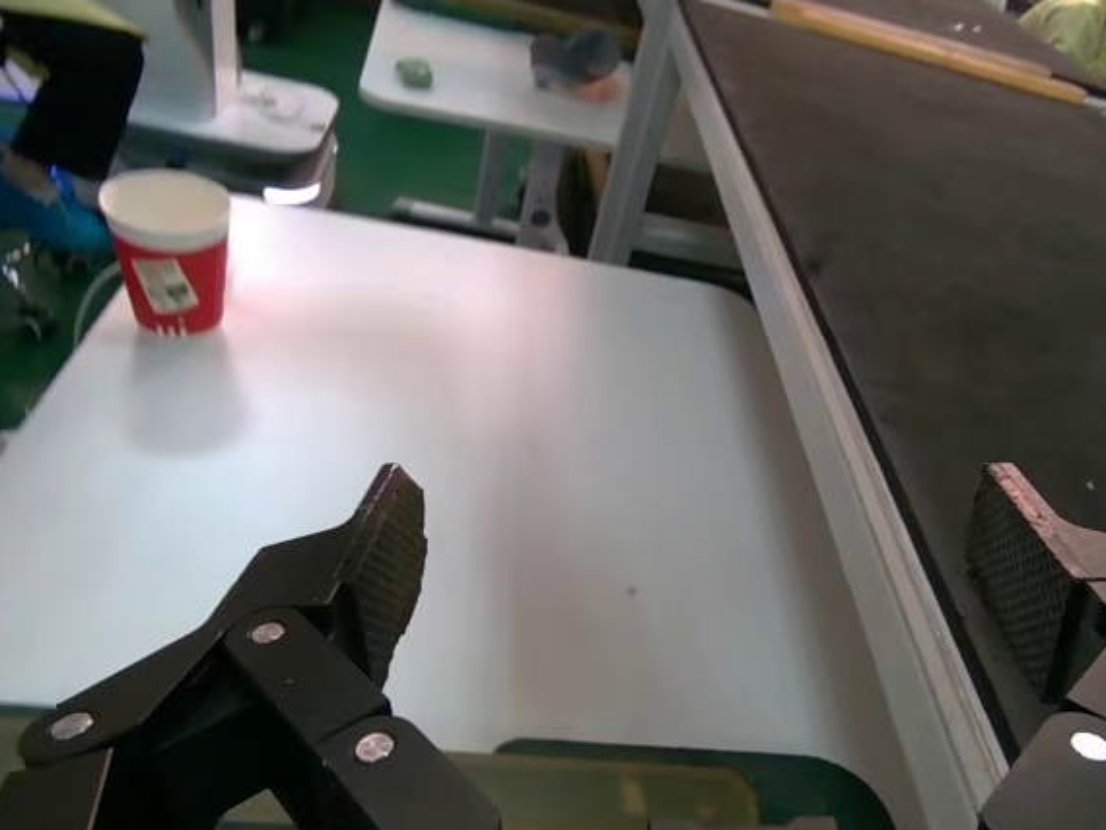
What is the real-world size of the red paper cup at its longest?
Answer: Approximately 0.121 m.
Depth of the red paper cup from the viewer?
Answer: I'd say 0.607 m.
